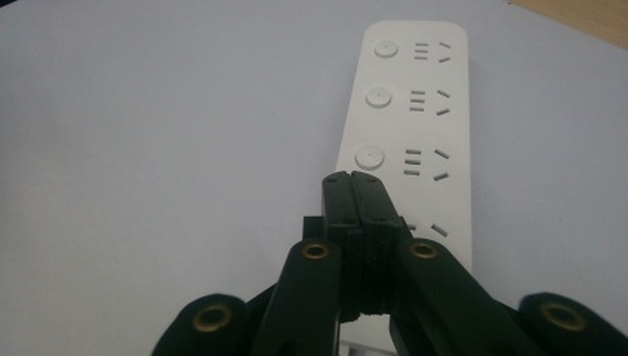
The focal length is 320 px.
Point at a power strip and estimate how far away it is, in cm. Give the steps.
Pixel: (405, 144)
Opposite edges: (340, 147), (468, 145)
Span in the image = sqrt((468 - 340)**2 + (147 - 145)**2) = 128 px
Real span ~ 6.6 cm
Distance = focal length * real span / span in the image = 320 * 6.6 / 128 = 16.5 cm
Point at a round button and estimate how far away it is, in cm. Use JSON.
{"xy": [369, 156], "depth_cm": 16.9}
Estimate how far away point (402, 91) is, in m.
0.19
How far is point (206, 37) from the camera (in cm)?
29.2
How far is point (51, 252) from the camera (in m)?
0.20
